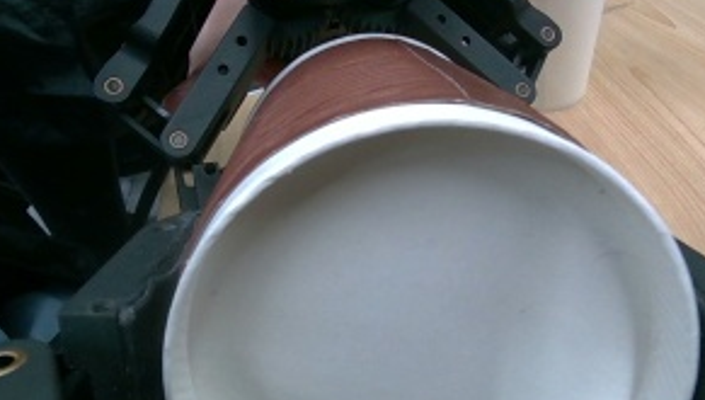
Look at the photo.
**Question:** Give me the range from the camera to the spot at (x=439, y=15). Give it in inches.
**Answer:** approximately 6.6 in

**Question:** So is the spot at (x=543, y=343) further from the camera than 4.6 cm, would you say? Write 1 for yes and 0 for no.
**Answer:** 1

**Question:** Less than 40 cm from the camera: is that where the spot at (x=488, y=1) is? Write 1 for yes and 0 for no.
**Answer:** 1

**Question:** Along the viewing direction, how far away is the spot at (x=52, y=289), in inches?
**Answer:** approximately 12.2 in

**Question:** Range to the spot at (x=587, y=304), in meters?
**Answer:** approximately 0.068 m

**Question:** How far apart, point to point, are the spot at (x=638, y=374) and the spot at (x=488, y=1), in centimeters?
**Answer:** approximately 12.9 cm

